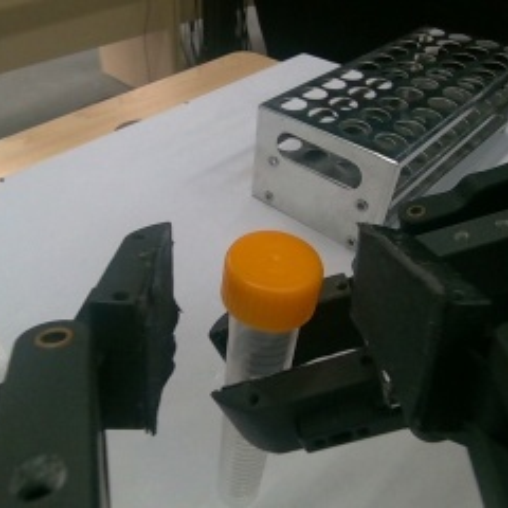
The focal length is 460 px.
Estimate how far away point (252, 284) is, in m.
0.09
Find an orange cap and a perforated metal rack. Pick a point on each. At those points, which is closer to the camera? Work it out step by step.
Orange cap: at (271, 280), depth ≈ 9.0 cm
Perforated metal rack: at (365, 132), depth ≈ 27.9 cm
Depths: 9.0 < 27.9
Closer to the camera: orange cap
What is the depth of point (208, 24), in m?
1.44
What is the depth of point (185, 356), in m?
0.25
